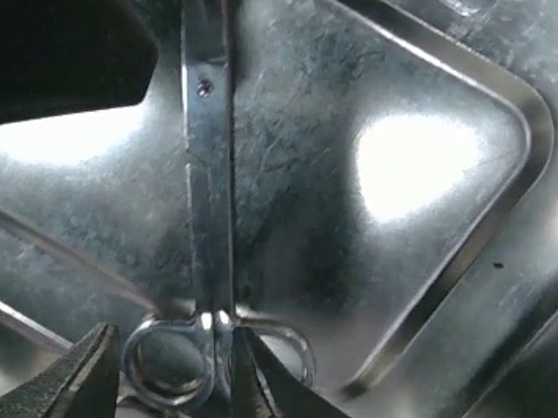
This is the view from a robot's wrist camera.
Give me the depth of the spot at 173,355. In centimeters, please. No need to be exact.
17
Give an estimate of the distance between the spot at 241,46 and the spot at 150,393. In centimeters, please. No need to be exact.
10
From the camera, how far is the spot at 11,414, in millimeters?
84
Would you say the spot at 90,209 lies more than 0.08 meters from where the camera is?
Yes
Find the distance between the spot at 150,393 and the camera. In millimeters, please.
172
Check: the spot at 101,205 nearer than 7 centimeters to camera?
No
